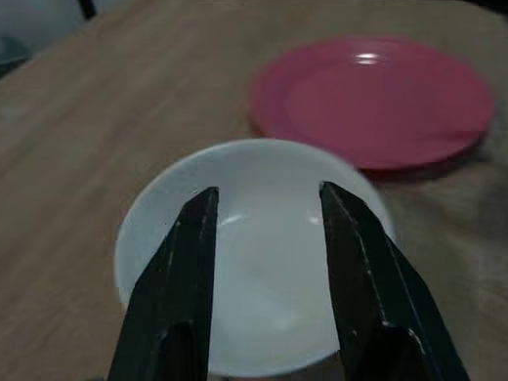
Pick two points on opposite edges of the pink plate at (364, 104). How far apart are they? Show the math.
Physical size ≈ 19.4 cm
Edge pixels: (250, 104), (493, 104)
Size in the image = 493 - 250 = 243 px
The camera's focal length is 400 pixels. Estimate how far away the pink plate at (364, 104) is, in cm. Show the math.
Distance = focal length × physical size / size in the image = 400 × 19.4 / 243 = 31.9 cm
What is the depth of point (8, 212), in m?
0.317
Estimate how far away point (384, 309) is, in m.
0.067
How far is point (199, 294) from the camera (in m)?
0.071
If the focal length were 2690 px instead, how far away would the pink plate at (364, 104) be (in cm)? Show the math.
Distance = focal length × physical size / size in the image = 2690 × 19.4 / 243 = 214.8 cm
